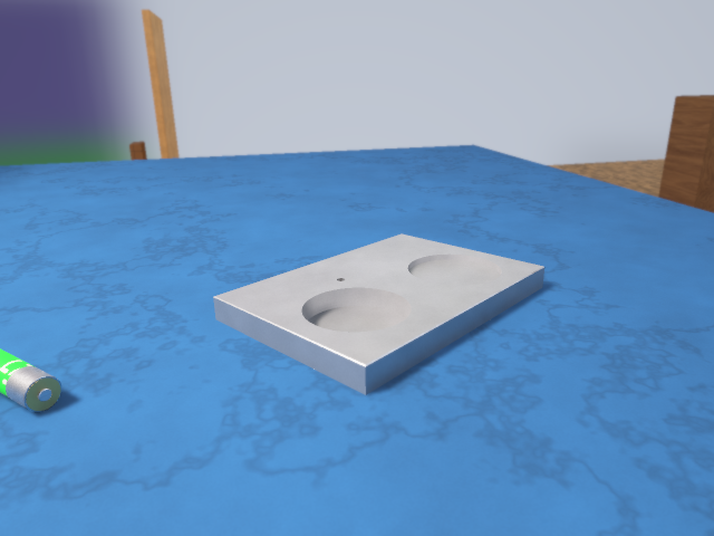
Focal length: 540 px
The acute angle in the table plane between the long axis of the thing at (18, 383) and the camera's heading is 56°.
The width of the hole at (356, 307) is 5 cm.
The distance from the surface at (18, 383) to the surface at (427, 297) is 18 cm.
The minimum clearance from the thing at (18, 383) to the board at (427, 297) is 8 cm.
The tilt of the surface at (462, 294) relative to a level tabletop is 0°.
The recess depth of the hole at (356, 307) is 1 cm.
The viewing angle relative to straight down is 70°.
